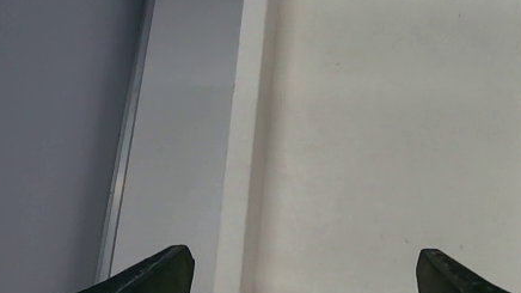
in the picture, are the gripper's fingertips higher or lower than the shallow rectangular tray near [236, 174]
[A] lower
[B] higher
A
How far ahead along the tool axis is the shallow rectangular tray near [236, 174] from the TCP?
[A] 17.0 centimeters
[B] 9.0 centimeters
B
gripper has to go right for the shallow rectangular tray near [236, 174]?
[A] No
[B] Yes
A
